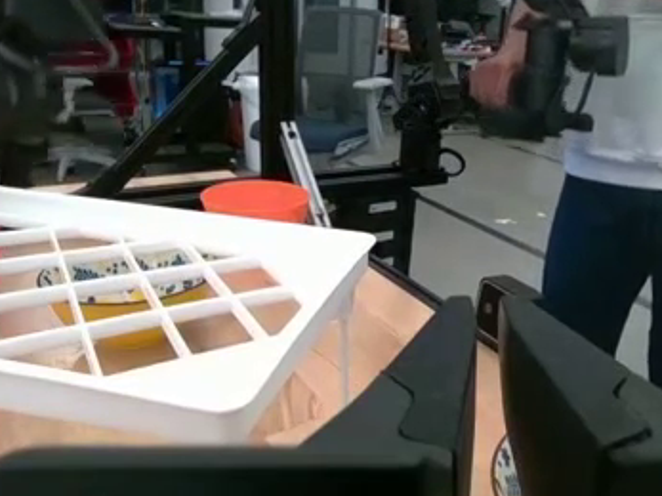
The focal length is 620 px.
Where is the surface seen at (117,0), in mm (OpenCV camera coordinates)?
(-1221, -1438, 3762)

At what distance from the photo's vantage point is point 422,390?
7.1 cm

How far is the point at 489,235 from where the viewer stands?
2.956 m

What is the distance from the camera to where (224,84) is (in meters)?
0.782

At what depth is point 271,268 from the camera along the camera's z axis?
0.885ft

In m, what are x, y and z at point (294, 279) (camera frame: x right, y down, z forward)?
(-0.013, 0.013, 0.256)

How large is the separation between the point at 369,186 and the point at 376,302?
35.1 centimetres

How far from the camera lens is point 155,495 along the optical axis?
37 mm

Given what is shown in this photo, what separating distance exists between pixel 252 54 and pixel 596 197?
50.8 cm

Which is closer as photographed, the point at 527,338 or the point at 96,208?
the point at 527,338

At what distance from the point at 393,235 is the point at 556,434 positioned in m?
0.859

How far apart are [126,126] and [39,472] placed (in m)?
4.049

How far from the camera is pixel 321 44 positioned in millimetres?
2956

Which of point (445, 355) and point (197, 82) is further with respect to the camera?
point (197, 82)

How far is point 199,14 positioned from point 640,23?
3.359m

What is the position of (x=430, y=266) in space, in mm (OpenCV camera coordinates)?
(429, 78, 2620)

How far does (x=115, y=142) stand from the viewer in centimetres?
385.2

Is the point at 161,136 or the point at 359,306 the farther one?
the point at 161,136

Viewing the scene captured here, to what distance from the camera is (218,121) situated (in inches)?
154.64

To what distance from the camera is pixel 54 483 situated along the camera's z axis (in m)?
0.038

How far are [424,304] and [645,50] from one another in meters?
0.414

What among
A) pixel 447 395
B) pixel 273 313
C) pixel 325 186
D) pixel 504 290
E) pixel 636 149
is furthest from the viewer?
pixel 325 186

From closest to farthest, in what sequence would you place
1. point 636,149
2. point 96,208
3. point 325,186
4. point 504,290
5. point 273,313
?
point 273,313
point 96,208
point 504,290
point 636,149
point 325,186
